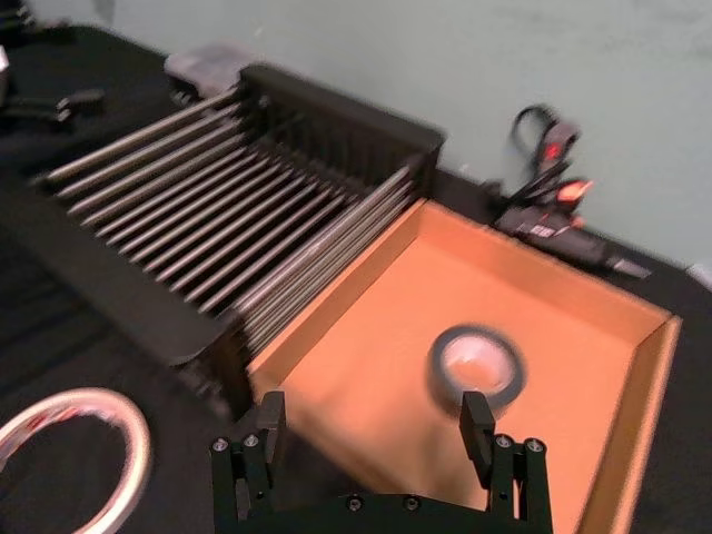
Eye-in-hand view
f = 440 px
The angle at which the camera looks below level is 46°.
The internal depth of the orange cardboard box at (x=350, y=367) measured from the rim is 39 millimeters.
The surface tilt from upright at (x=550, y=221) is 42°.
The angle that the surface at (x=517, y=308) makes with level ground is 0°.
